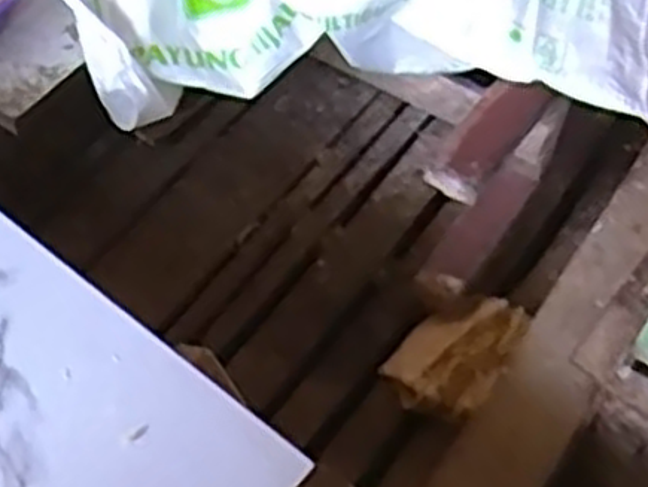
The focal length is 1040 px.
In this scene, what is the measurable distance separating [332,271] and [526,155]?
24.4 centimetres

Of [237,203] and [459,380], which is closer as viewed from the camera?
[459,380]

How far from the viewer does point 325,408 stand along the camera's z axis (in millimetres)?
1091

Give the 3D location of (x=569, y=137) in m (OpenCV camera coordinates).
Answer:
(0.291, -0.129, 1.291)

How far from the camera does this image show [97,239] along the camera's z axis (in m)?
1.203

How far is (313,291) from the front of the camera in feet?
3.843

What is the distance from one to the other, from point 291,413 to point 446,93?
381mm

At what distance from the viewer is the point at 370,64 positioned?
1.125 m

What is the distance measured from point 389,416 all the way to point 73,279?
485 millimetres

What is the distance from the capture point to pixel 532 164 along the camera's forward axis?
3.791 ft

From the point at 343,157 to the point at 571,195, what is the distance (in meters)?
0.264

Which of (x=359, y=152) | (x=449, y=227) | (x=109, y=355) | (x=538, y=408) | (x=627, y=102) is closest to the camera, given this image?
(x=109, y=355)

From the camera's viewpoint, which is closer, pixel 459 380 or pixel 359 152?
pixel 459 380

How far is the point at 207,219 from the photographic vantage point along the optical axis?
1.213m

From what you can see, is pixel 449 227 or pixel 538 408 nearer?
pixel 538 408

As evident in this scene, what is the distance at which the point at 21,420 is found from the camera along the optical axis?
65.5 cm

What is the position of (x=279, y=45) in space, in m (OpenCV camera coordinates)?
(-0.045, -0.202, 1.055)

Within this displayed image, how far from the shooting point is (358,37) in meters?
1.053

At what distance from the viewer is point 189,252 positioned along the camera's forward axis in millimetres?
1180

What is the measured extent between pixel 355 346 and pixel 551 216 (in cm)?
28.3

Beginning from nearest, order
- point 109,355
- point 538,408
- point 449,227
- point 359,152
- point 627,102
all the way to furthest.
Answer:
point 109,355 → point 538,408 → point 627,102 → point 449,227 → point 359,152

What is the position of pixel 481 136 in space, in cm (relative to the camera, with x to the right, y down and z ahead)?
(14.5, -10.0, 98.8)

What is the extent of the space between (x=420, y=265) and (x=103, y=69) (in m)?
0.392
